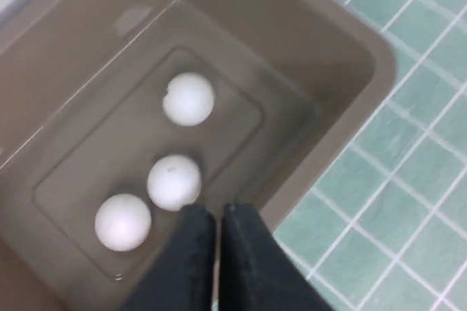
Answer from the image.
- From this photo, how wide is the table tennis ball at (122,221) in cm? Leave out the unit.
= 3.9
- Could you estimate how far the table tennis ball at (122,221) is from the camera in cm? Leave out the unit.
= 42.7
